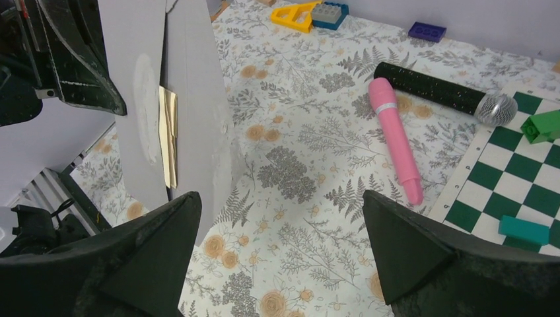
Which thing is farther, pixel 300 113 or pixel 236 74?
pixel 236 74

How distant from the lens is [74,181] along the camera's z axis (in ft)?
2.295

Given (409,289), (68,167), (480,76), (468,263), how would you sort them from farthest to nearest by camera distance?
(68,167) → (480,76) → (409,289) → (468,263)

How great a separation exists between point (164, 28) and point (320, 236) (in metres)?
0.369

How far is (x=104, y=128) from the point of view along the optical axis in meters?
0.797

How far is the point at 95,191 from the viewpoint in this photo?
661mm

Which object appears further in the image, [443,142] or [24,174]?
[24,174]

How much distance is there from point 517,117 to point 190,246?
0.539m

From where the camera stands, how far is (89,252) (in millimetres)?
70

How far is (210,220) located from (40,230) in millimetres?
435

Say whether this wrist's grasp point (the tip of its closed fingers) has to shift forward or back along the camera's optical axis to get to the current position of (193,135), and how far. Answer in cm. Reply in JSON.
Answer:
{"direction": "forward", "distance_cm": 7.4}

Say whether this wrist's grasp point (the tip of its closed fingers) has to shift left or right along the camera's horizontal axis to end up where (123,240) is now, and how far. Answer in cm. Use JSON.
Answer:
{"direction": "left", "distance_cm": 4.5}

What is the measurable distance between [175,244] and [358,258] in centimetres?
37.2

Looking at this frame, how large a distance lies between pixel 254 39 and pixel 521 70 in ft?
1.863

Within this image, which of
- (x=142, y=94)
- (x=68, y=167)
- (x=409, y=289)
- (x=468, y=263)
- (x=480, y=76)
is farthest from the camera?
(x=68, y=167)

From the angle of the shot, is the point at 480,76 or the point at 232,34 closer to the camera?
the point at 480,76

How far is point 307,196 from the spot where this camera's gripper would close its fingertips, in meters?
0.357

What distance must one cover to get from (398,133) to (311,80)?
236mm

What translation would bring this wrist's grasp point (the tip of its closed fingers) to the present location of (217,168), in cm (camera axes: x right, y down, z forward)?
(-4.9, -1.3, 7.0)

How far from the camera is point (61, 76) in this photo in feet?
0.920

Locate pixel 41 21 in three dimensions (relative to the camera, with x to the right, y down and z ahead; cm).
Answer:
(-22.1, -12.9, 26.0)

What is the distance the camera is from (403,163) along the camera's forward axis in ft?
1.467

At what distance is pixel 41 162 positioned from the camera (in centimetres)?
74.5

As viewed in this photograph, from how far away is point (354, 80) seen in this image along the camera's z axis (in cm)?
58.3

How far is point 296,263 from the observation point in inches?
17.92

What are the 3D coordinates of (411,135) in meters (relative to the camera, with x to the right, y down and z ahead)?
(0.223, -0.045, 0.494)

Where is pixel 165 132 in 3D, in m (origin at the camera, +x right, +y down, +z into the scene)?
(-0.097, -0.024, 0.237)
